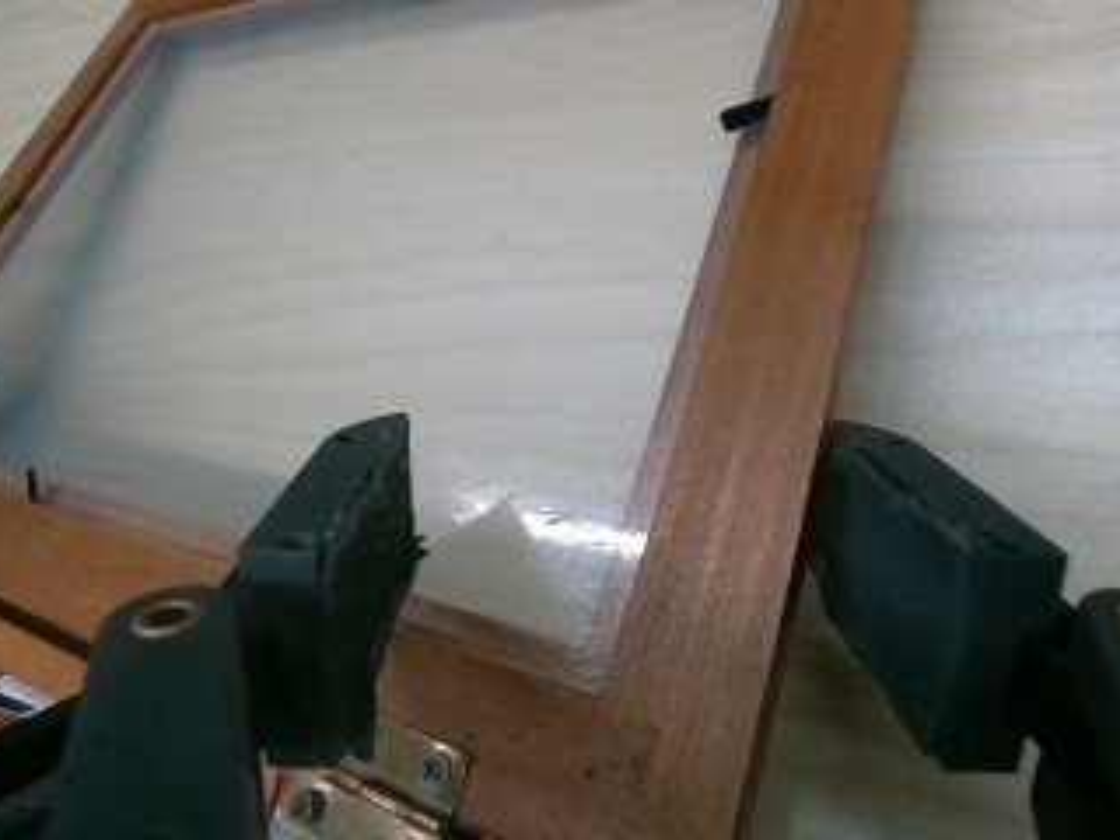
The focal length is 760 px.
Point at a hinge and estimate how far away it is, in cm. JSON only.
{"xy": [386, 796], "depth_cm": 8.3}
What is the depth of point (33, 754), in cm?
6.1
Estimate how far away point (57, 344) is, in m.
0.246
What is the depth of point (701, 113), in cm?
16.2
